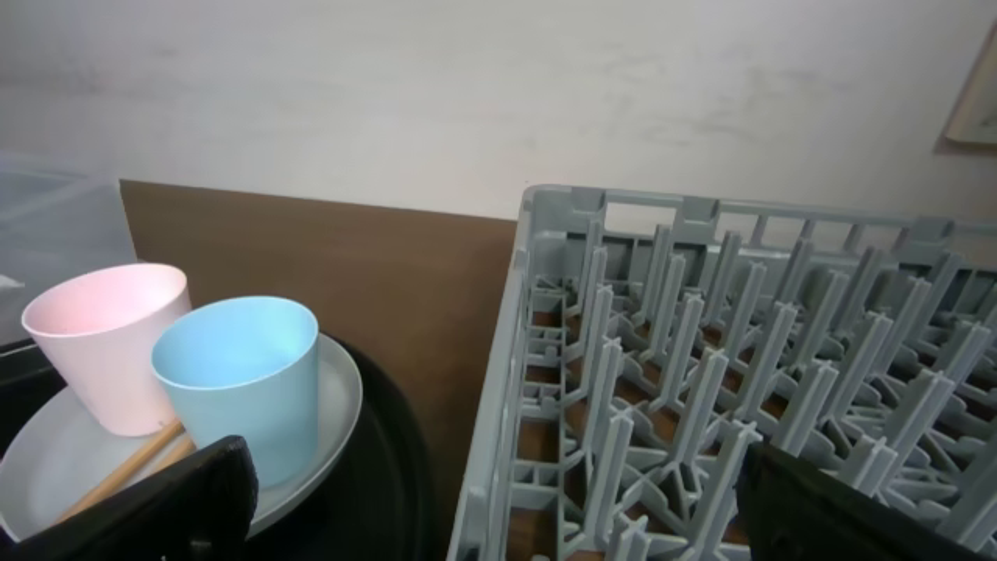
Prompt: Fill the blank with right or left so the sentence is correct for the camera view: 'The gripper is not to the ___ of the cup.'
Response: left

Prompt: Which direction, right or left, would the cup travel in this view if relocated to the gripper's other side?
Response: right

